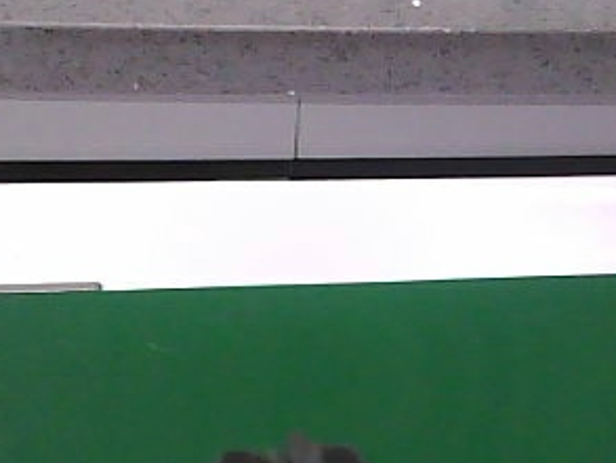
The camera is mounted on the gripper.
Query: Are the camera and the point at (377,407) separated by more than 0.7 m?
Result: No.
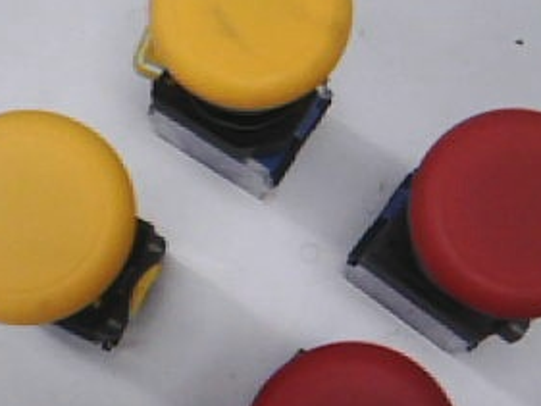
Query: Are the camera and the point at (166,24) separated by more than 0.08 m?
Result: Yes.
